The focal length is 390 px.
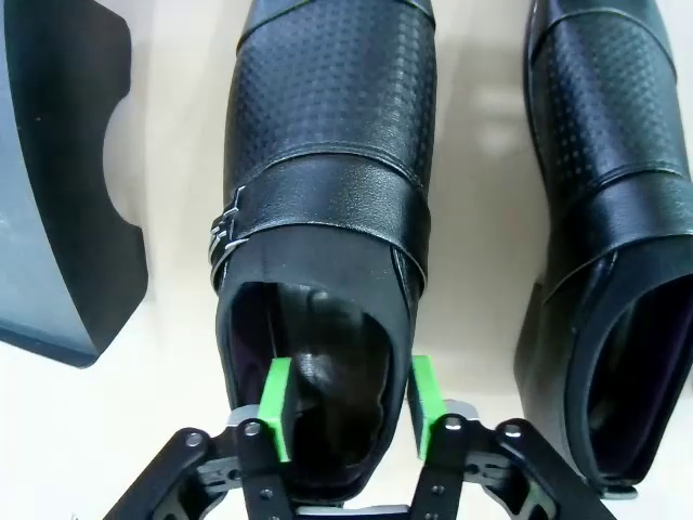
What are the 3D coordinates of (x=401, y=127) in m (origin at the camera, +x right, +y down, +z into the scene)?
(0.018, -0.047, 0.127)

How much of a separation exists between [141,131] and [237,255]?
0.418 feet

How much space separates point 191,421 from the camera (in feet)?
0.84

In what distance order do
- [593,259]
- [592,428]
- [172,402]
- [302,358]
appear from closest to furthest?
1. [593,259]
2. [302,358]
3. [592,428]
4. [172,402]

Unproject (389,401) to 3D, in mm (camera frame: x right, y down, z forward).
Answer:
(14, 46, 126)

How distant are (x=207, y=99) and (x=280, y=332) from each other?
127 mm

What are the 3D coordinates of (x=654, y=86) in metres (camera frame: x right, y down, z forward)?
(0.121, -0.071, 0.109)

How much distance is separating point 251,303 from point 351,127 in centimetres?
6.7

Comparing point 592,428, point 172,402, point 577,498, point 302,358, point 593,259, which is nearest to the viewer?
point 577,498

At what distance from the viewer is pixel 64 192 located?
142 millimetres

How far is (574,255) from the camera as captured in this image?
0.416 feet

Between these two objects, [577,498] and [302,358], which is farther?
[302,358]

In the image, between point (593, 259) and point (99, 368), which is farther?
point (99, 368)

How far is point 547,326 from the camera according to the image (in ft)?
0.49

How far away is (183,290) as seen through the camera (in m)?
0.22

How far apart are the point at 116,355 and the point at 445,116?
263mm

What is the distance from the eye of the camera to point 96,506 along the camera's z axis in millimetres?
337

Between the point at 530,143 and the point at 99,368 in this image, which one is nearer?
the point at 530,143

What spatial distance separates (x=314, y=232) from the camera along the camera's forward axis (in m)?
0.11

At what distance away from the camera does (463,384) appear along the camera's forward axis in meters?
0.22

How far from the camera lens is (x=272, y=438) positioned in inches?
3.85

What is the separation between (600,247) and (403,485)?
0.741 ft

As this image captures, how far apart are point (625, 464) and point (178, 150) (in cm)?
27.2
